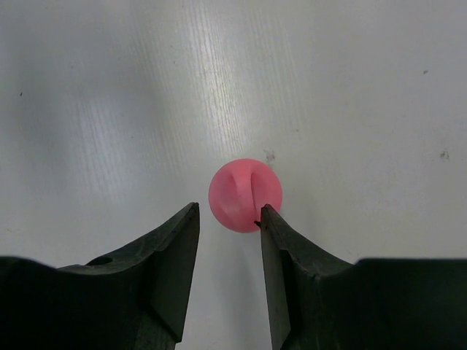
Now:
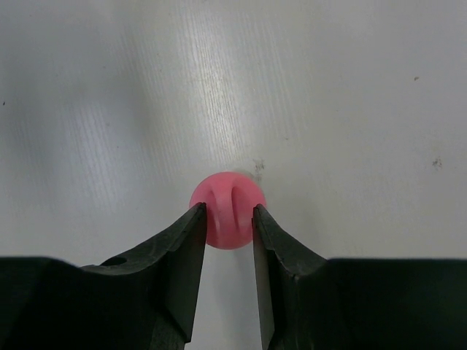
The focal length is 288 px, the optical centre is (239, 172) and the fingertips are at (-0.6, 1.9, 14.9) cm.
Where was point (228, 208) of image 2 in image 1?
[248, 192]
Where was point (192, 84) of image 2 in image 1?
[205, 76]
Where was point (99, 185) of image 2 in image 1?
[114, 174]
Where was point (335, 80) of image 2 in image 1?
[344, 73]
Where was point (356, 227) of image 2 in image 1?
[364, 218]
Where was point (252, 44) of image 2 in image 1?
[265, 36]
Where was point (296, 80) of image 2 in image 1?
[307, 73]
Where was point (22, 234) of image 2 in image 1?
[37, 221]
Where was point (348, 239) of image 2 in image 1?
[356, 230]
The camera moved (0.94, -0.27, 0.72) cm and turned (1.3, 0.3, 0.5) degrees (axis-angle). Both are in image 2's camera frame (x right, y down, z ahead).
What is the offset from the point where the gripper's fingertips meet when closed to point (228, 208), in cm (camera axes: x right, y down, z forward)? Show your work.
Match in image 1: (248, 192)
Lens distortion: small
Corrected for the turn = (248, 192) rotated by (-1.3, -0.3, -0.5) degrees = (247, 199)
Parallax in x = 247 − 228 = 19 px
Pixels from centre = 247 − 239 = 8 px
Depth = (focal length × move right − pixels from centre × move ahead) / parallax = (288 × 0.94 − 8 × 0.72) / 19 = (270.72 − 5.76) / 19 = 264.96 / 19 = 13.9 cm
Right of the camera = (x − centre x) × depth / focal length = (228 − 239) × 13.9 / 288 = -0.5 cm
Down from the camera = (y − centre y) × depth / focal length = (208 − 172) × 13.9 / 288 = 1.7 cm
Offset = (right, down, depth) − fingertips = (-0.5, 1.7, 13.9) − (-0.6, 1.9, 14.9) = (0.1, -0.2, -1.0) cm
Between the fingers? yes
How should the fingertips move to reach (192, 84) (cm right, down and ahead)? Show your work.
Match in image 1: (205, 76)
Lens distortion: small
Corrected for the turn = (205, 76) rotated by (-1.3, -0.3, -0.5) degrees = (203, 83)
Parallax in x = 203 − 192 = 11 px
Pixels from centre = 203 − 239 = -36 px
Depth = (focal length × move right − pixels from centre × move ahead) / parallax = (288 × 0.94 − (-36) × 0.72) / 11 = (270.72 − (-25.92)) / 11 = 296.64 / 11 = 27.0 cm
Right of the camera = (x − centre x) × depth / focal length = (192 − 239) × 27.0 / 288 = -4.4 cm
Down from the camera = (y − centre y) × depth / focal length = (84 − 172) × 27.0 / 288 = -8.2 cm
Offset = (right, down, depth) − fingertips = (-4.4, -8.2, 27.0) − (-0.6, 1.9, 14.9) = (-3.8, -10.1, 12.1) cm
Between the fingers? no
